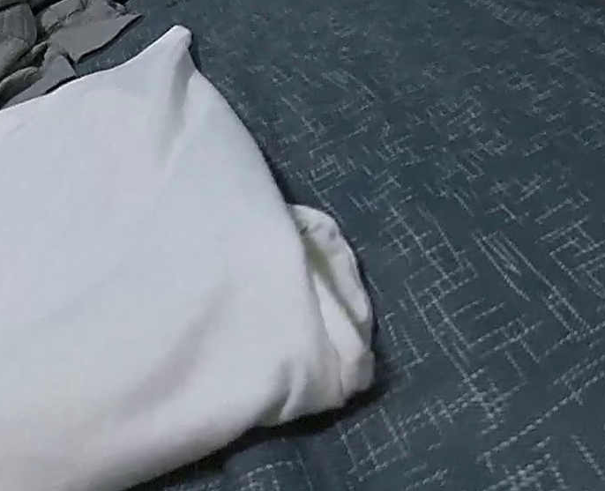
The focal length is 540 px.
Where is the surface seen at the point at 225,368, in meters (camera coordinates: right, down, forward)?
(-0.020, 0.032, 0.137)

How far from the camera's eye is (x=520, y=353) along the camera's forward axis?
0.432ft

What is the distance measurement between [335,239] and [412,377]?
0.053 meters

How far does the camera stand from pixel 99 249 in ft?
0.643

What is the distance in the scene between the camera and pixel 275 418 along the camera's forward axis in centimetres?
13.3

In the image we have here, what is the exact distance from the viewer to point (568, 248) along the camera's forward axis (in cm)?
15.3

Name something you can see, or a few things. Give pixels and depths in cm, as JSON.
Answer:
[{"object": "white garment", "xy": [18, 345], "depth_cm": 16.7}, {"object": "bed", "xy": [556, 309], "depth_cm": 13.8}]

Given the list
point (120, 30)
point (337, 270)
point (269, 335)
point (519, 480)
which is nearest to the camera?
point (519, 480)

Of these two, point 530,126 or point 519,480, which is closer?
point 519,480

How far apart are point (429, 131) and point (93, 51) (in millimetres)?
361

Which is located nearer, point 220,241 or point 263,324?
point 263,324

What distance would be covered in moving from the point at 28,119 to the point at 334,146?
21.9cm

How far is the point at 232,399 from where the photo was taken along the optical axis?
13.3 cm

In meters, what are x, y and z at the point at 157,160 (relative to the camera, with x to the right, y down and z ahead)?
(-0.062, -0.039, 0.236)

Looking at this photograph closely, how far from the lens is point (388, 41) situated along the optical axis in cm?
28.8

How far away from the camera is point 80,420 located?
0.135 metres

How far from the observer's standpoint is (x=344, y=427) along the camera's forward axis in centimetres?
13.3

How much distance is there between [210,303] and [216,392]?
2.6 centimetres
